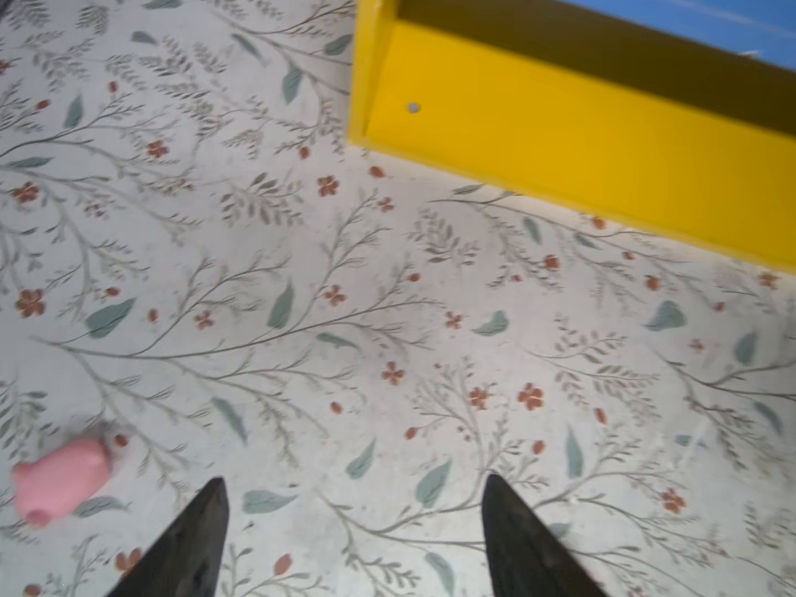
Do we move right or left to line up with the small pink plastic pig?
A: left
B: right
A
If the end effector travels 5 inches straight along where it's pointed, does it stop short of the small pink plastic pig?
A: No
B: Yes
A
